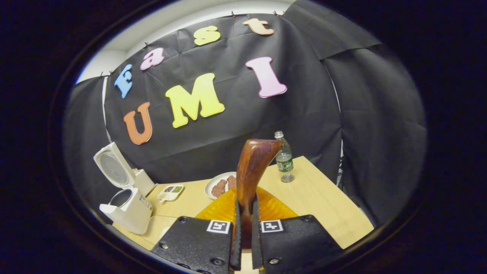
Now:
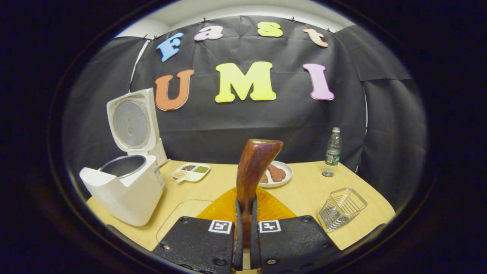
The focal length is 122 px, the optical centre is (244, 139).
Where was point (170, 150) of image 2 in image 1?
[155, 176]
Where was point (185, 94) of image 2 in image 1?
[149, 126]
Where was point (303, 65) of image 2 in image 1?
[246, 63]
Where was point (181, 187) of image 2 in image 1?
[164, 206]
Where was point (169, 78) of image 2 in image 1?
[133, 114]
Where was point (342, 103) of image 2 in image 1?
[302, 90]
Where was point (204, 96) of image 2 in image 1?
[163, 124]
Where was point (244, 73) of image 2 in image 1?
[190, 92]
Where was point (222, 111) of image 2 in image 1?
[182, 134]
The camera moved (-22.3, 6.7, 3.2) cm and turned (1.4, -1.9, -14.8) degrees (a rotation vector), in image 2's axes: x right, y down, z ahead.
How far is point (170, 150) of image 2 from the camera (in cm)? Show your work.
In image 1: (155, 176)
Lens distortion: too large to triangulate
Depth by eye ~ 70.3 cm
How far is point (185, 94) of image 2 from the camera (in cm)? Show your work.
In image 1: (149, 126)
Lens distortion: too large to triangulate
Depth by eye ~ 64.8 cm
